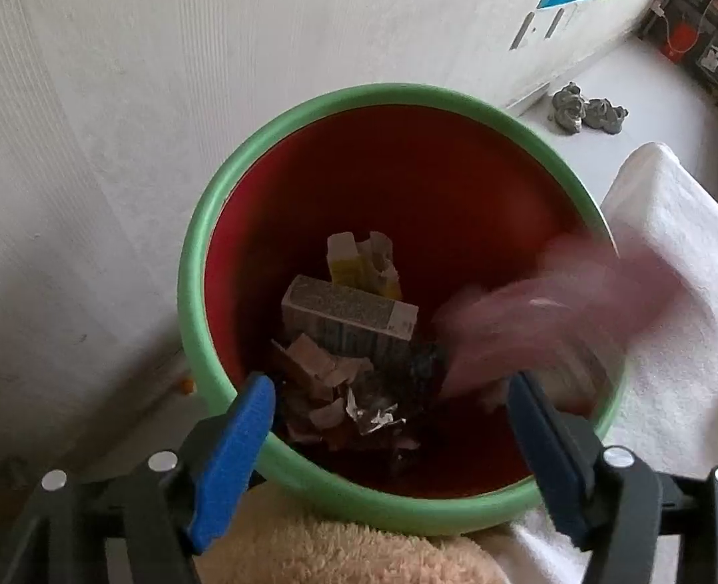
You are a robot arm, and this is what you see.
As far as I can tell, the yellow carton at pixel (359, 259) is 13.2 inches from the camera.
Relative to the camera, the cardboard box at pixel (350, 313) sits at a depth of 13.0 inches.
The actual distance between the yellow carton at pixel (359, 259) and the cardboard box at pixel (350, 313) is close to 1.7 inches.
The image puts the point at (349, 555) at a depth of 4.3 inches.
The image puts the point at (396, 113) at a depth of 9.5 inches.
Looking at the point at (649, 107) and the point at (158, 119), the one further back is the point at (649, 107).
